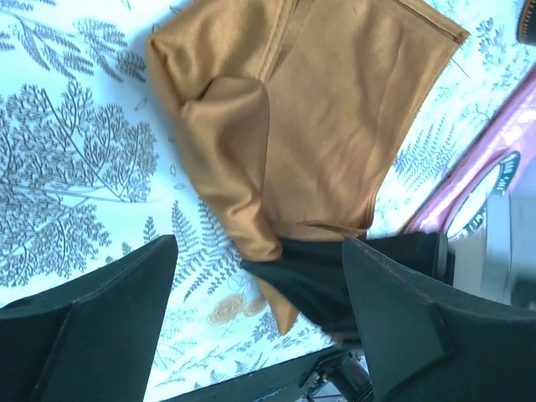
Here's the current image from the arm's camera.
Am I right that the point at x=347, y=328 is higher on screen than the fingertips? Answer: no
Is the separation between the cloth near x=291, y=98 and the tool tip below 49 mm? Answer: no
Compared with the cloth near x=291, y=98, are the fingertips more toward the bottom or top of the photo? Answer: bottom
